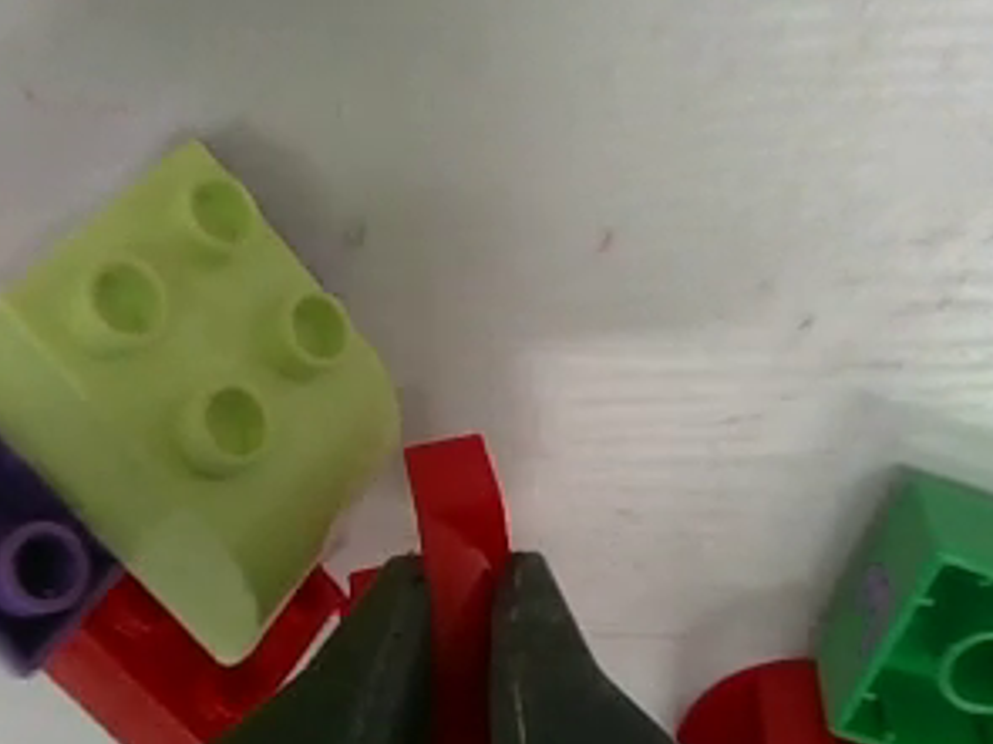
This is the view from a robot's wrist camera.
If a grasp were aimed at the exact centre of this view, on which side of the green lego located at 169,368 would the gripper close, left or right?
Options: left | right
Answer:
right
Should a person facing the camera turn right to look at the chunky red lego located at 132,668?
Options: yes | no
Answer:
yes
